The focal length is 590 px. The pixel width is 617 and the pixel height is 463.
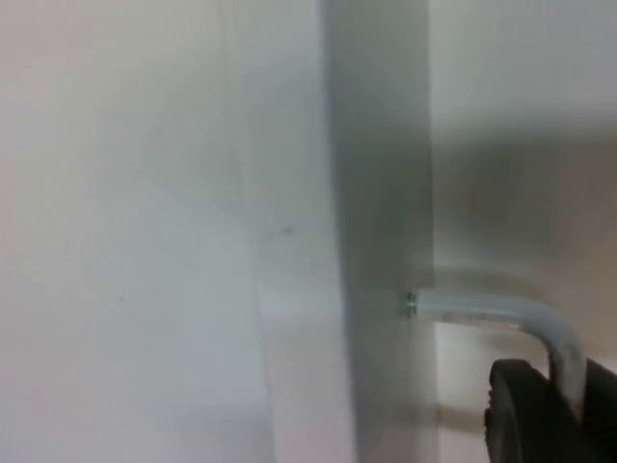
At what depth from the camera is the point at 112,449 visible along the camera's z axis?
0.20 metres

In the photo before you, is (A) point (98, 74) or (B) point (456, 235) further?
(A) point (98, 74)

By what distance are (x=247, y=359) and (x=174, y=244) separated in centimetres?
3.8

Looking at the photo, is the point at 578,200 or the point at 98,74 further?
the point at 98,74

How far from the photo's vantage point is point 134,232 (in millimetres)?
172

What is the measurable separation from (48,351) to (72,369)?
0.037ft

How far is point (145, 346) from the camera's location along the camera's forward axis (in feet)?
0.60

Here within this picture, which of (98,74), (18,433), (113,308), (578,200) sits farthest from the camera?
(18,433)

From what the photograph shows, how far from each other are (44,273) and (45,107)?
55mm

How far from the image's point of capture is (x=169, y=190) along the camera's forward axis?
16.1 cm

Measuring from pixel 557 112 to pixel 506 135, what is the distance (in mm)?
11

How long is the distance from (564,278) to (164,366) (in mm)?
118

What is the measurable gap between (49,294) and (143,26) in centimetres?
9.7

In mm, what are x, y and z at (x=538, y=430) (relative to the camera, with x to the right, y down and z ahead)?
(34, 28, 90)

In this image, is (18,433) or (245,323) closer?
(245,323)

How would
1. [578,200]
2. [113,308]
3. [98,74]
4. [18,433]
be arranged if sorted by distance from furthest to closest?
[18,433], [113,308], [98,74], [578,200]

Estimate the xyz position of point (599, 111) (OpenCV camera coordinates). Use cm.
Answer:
(5.1, -2.3, 10.7)

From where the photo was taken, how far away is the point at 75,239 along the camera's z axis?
18.3 cm

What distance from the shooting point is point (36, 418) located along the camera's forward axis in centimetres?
21.7

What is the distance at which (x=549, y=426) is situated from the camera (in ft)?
0.30

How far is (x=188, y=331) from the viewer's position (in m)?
0.17

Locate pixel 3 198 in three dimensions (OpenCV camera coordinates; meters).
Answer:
(-0.097, -0.014, 0.188)

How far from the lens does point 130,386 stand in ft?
0.63
